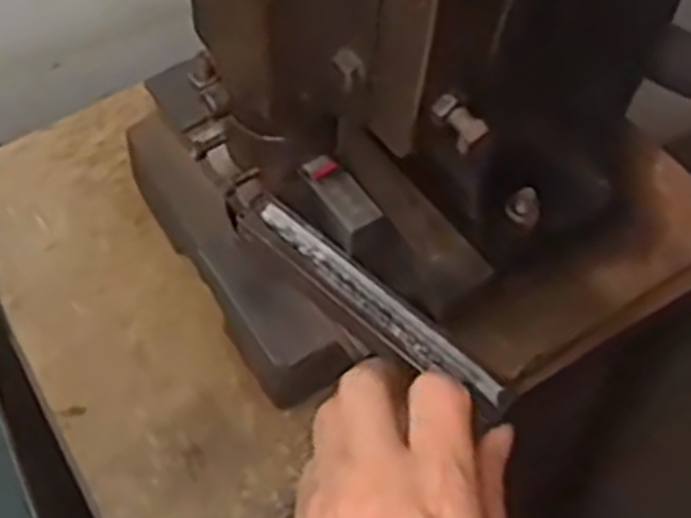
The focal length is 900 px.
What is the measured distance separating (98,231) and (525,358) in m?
0.257

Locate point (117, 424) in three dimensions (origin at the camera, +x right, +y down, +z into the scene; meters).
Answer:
(-0.122, 0.087, 0.476)

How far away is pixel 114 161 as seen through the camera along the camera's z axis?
566mm

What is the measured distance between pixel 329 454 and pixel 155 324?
179 millimetres

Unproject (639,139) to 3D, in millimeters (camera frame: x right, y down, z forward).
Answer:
(179, -76, 579)

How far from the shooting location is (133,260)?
20.74 inches

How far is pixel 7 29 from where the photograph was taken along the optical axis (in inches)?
26.09

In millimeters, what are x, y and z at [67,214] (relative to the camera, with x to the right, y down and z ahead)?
(-172, -28, 537)

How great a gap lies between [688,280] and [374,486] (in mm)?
276

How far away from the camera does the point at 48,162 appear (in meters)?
0.556

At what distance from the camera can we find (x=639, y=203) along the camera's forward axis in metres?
0.552

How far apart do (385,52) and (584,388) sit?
0.955 meters

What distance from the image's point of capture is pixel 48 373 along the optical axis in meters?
0.487

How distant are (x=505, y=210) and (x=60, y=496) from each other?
0.289 m

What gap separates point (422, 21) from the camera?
28.4 centimetres

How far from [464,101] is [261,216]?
14.9cm

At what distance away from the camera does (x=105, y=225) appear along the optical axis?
536 millimetres

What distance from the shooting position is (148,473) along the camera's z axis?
466 millimetres
